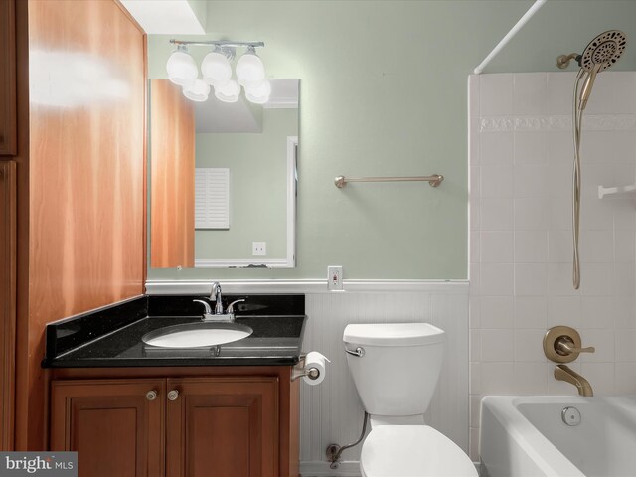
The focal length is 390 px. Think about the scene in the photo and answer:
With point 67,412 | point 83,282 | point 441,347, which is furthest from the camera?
point 441,347

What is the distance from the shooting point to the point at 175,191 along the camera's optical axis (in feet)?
5.95

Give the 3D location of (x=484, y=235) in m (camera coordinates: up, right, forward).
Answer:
(0.02, 0.77, 1.79)

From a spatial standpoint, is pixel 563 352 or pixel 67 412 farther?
pixel 563 352

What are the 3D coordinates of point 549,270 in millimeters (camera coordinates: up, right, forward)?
(-148, 1060, 1781)

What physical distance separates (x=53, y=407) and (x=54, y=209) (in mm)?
594

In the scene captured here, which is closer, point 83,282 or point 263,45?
point 83,282

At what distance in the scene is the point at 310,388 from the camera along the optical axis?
5.94ft

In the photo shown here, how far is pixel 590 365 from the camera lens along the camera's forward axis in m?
1.78

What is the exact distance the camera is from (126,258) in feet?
5.44

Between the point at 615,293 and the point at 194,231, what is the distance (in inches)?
77.0

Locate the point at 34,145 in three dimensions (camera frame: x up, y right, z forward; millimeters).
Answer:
(265, -809, 1106)

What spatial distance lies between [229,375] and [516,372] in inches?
53.1

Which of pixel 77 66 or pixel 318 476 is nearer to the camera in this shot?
pixel 77 66

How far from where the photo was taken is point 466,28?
5.96 ft

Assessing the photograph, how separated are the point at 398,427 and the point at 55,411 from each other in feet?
3.76

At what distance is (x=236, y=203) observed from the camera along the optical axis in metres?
1.79

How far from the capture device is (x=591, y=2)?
180 cm

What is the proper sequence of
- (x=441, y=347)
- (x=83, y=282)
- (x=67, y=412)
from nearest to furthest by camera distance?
1. (x=67, y=412)
2. (x=83, y=282)
3. (x=441, y=347)

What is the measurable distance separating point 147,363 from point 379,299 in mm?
1035

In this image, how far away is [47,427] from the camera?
115cm

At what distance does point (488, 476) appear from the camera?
169 cm

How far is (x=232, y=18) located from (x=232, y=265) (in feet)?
3.80
